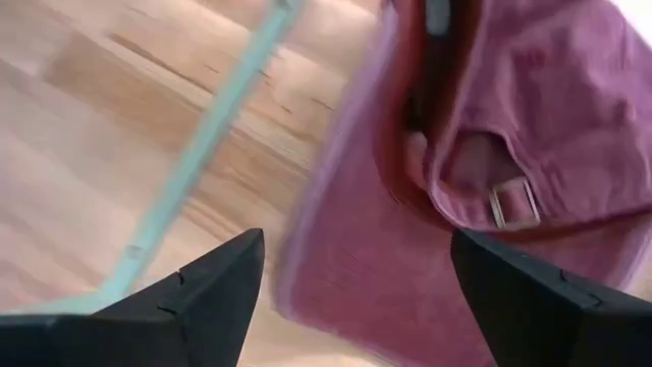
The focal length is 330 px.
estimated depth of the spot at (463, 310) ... 17.4 cm
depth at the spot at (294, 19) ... 19.9 cm
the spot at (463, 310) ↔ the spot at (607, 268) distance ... 7.4 cm
